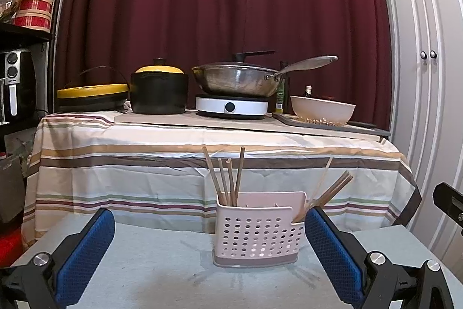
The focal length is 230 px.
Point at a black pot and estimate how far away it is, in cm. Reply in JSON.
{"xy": [158, 86], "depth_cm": 73.9}
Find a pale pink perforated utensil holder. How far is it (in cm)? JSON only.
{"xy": [257, 234], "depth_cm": 40.5}
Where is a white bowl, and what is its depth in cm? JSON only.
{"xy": [306, 108], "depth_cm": 67.3}
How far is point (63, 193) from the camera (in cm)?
65.7
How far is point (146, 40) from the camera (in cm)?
103.1
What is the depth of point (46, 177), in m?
0.641
